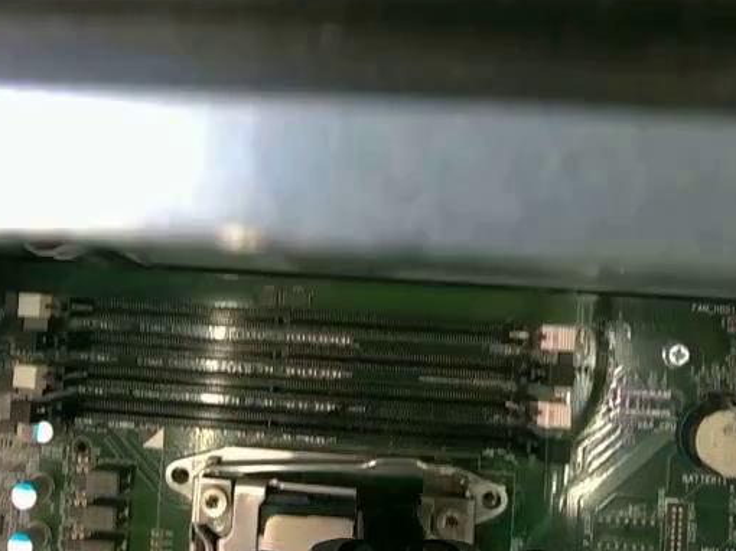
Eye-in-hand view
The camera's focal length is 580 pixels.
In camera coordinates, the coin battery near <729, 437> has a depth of 16.4cm.
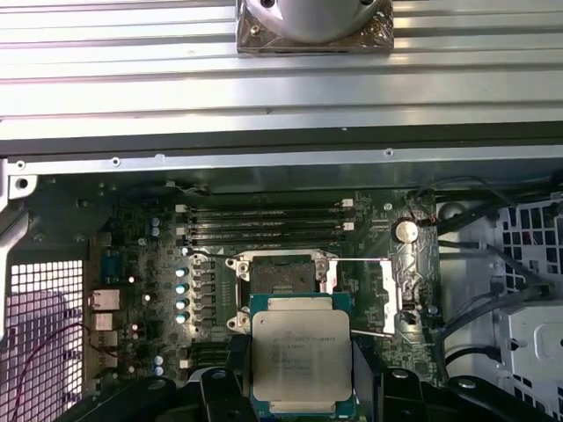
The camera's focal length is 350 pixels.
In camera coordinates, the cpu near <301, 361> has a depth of 15.1cm.
